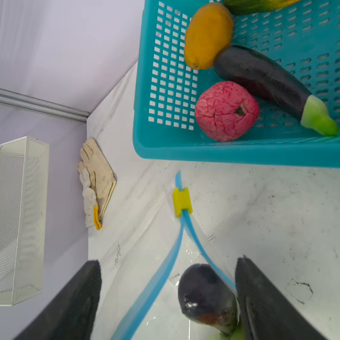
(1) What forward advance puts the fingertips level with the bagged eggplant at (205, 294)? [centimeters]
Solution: 2.6 centimeters
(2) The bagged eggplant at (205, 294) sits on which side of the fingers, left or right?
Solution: right
